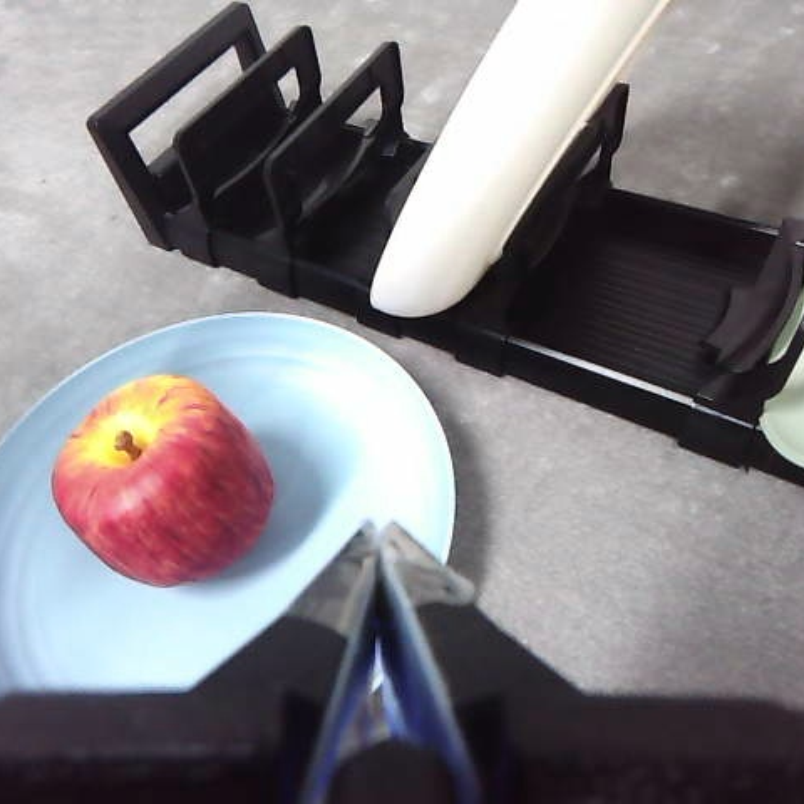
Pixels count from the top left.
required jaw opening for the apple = 3 in
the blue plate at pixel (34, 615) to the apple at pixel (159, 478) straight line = 4 in
